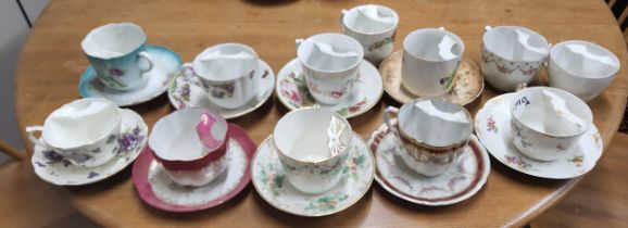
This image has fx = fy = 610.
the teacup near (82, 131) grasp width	4.3 inches.
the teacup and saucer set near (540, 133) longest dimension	6.0 inches.
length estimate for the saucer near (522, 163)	5.8 inches.
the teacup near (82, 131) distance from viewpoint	29.3 inches.
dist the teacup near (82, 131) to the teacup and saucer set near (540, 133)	21.1 inches.
